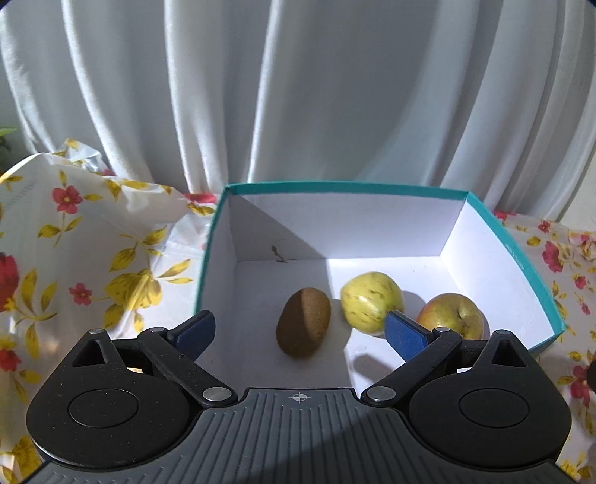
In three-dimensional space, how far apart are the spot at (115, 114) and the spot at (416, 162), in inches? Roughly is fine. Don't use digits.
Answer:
nineteen inches
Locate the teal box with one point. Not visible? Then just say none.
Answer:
(522, 257)
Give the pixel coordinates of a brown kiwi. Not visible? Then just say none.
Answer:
(304, 323)
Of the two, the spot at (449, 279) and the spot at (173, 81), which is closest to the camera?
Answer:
the spot at (173, 81)
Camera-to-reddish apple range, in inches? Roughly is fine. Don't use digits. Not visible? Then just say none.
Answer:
nine inches
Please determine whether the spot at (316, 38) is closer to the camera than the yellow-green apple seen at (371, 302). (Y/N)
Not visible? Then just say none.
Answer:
N
